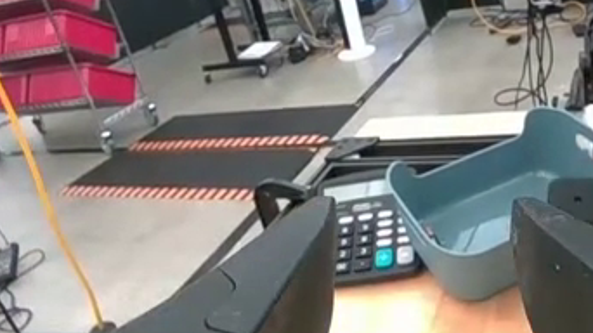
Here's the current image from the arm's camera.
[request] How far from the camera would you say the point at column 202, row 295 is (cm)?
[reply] 6.9
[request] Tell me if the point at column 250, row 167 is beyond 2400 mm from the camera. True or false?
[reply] True
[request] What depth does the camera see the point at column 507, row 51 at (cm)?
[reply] 338.5
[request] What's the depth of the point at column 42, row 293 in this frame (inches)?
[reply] 97.9
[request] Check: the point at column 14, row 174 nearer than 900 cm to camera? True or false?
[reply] True
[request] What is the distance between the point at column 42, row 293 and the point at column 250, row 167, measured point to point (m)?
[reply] 1.055
